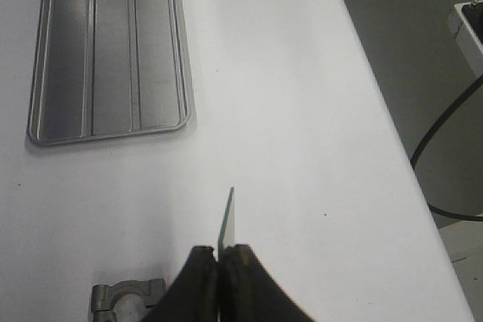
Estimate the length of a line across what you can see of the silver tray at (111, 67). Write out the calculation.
Physical size ≈ 15.1 cm
Edges: (35, 66), (187, 66)
Size in the image = 187 − 35 = 152 px
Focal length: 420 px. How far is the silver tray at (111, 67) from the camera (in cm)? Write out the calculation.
Depth = focal length × physical size / size in the image = 420 × 15.1 / 152 = 41.7 cm
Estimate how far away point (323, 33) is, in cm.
44.1
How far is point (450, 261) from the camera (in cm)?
32.4
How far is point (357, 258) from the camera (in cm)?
32.5
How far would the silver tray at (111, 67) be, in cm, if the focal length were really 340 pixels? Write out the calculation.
Depth = focal length × physical size / size in the image = 340 × 15.1 / 152 = 33.8 cm
